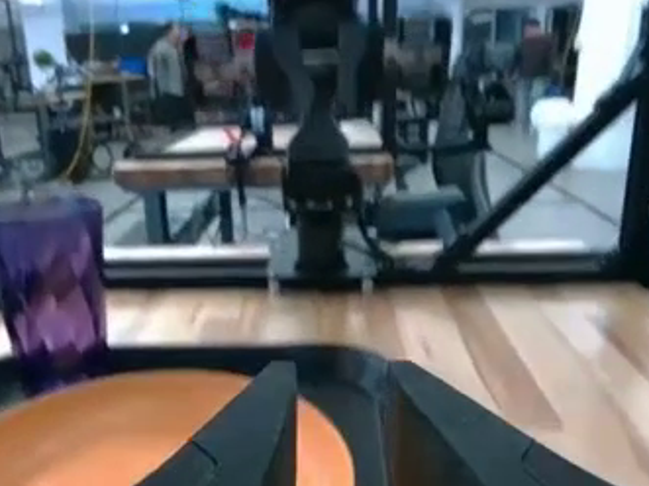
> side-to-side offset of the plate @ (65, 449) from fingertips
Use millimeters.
Something like 164 mm to the left.
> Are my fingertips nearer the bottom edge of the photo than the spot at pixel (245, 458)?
No.
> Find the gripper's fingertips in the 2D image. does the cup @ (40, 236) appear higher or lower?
The cup @ (40, 236) is higher in the 2D image.
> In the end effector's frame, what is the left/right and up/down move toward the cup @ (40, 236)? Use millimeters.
The gripper should go 189 mm to the left and 66 mm down.
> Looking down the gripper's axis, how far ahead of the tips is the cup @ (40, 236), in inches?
Looks like 13.1 in.
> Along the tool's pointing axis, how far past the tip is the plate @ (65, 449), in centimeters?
Roughly 26.7 cm ahead of the tips.
